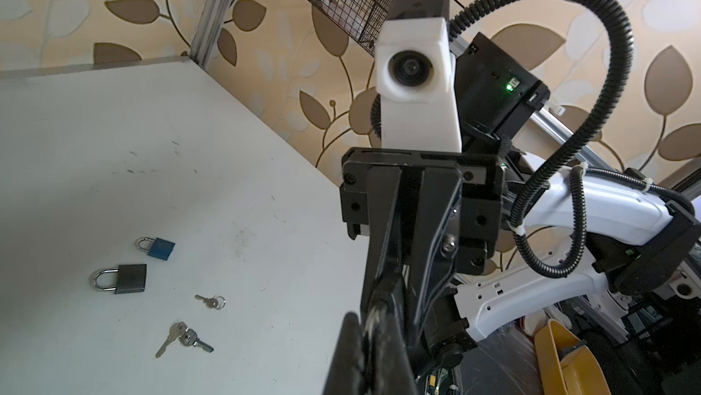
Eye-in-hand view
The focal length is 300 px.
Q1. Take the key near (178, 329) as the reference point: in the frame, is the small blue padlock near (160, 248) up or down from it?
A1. Up

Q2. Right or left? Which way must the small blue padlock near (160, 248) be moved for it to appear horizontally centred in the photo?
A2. Right

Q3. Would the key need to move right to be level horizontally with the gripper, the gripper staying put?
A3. Yes

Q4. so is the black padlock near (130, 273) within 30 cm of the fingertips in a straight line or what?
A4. No

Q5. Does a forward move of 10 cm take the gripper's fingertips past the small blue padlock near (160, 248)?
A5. No

